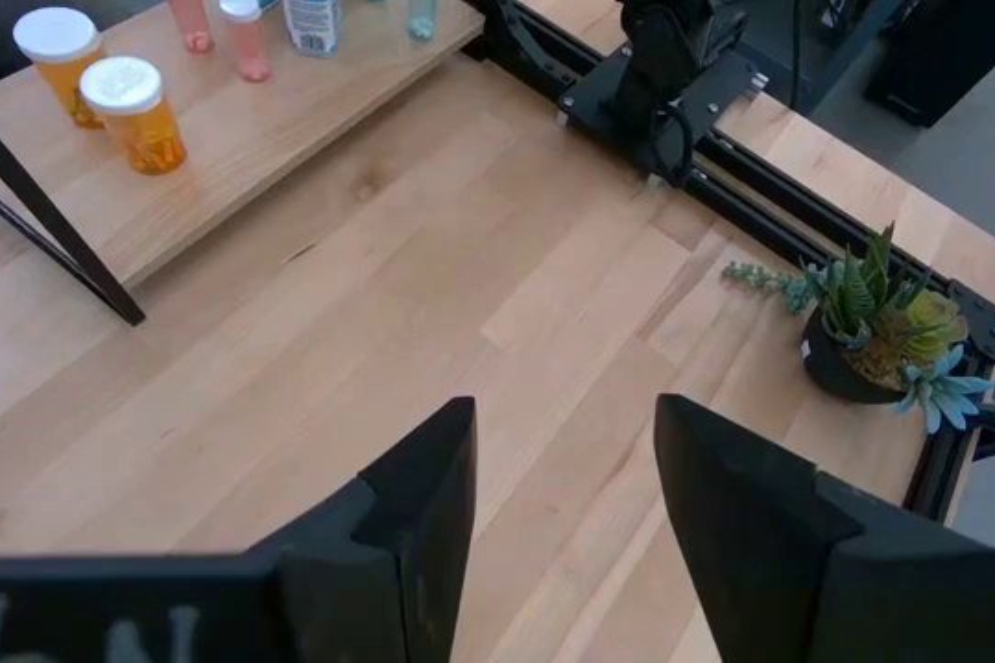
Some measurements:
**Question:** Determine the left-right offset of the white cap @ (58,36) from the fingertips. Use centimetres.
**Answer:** 29.8 cm left

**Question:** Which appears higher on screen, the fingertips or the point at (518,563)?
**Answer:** the fingertips

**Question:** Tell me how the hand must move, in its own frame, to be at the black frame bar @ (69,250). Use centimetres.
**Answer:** 26.2 cm left, 2.2 cm down, 22.6 cm forward

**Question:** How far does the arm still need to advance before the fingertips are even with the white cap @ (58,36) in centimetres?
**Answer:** 31.1 cm

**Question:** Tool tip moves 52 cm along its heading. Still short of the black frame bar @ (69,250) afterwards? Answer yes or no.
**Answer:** no

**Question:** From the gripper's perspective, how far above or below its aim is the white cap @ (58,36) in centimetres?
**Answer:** 9.4 cm up

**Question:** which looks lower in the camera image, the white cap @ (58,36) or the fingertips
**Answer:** the fingertips

